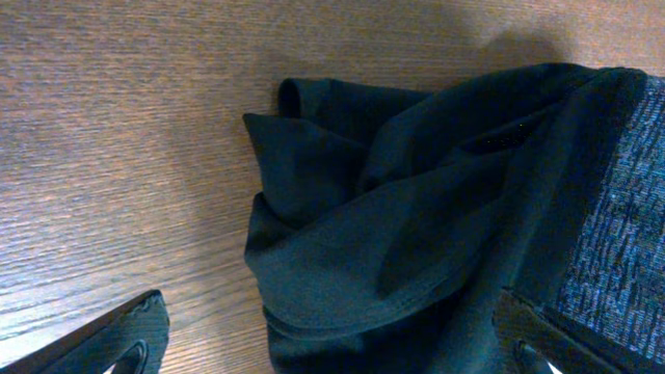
Find: distance between gripper tips and the dark fabric at (417, 178). Use meters. Format: JSON
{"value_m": 0.076}
